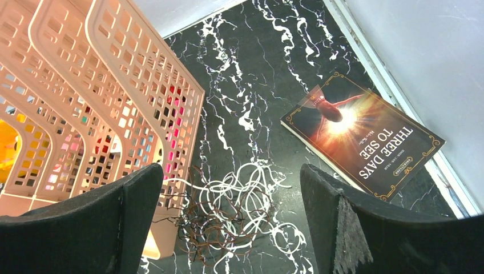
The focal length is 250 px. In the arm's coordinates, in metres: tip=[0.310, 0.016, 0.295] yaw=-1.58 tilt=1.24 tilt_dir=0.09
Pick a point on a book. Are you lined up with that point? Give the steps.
Book: pixel (374, 145)
Where the gripper would land if lowered vertically: (284, 207)
Error right in the image ≈ 0.149 m
Error up in the image ≈ 0.089 m
Image right, in the arm's axes = (cos(yaw), sin(yaw)) = (cos(-1.58), sin(-1.58)) = (-0.009, -1.000)
Image up, in the arm's axes = (-sin(yaw), cos(yaw)) = (1.000, -0.009)
Move = error right × image right + error up × image up = 0.149 × (-0.009, -1.000) + 0.089 × (1.000, -0.009) = (0.088, -0.150) m
Target = tip + move = (0.310, 0.016) + (0.088, -0.150) = (0.398, -0.134) m
Length of the move = √(0.088² + (-0.150)²) = 0.174 m
Lined up (within 0.02 m)? 0.174 ≥ 0.02, so no
